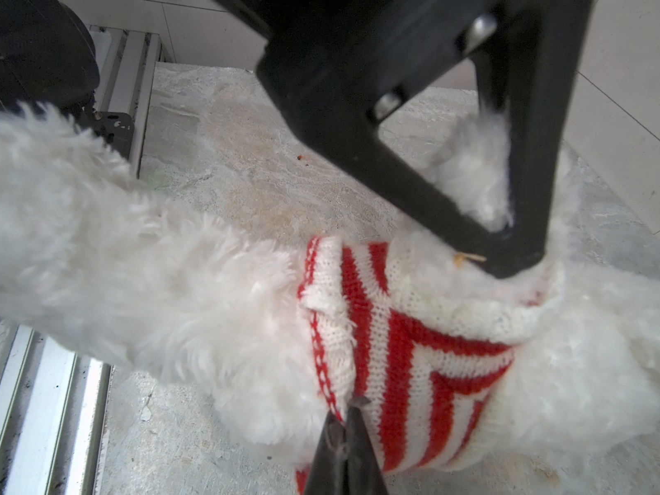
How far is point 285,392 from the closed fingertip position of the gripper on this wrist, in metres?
0.020

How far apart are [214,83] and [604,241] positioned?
0.605 m

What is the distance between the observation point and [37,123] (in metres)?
0.096

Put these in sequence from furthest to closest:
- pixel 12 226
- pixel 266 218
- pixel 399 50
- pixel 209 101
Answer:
pixel 209 101 → pixel 266 218 → pixel 12 226 → pixel 399 50

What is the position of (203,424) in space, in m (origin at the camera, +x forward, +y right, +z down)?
(0.194, -0.090, 0.118)

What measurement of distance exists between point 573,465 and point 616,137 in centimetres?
53.9

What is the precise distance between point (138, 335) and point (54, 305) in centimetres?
2.5

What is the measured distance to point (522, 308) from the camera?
0.085m

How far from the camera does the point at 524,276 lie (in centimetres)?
8.5

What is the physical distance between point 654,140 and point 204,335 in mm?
695

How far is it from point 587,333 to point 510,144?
0.090 m

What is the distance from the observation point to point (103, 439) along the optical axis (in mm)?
181

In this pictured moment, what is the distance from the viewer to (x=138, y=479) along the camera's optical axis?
0.172 metres

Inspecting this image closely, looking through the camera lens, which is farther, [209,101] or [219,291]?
[209,101]

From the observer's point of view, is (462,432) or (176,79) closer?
(462,432)

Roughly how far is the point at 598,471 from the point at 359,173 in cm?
33.1

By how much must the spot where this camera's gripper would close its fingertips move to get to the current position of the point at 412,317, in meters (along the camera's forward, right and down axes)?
(0.003, 0.027, -0.034)

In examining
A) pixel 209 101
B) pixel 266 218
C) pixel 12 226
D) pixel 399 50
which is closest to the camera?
pixel 399 50

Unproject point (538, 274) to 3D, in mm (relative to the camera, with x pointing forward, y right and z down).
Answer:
(86, 66, 8)

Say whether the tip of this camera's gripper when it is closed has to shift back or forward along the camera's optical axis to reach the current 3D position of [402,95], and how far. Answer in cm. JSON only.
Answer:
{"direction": "back", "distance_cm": 3.1}

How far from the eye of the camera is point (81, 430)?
18.2cm

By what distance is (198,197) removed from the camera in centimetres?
30.7

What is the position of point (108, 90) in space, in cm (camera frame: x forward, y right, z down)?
(37.5, -28.1, -18.5)

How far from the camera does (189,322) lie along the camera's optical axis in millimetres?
101

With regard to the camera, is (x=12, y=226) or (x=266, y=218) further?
(x=266, y=218)

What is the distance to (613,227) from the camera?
41.1 centimetres

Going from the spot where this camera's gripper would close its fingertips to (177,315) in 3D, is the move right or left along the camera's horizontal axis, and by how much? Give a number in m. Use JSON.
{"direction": "left", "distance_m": 0.056}
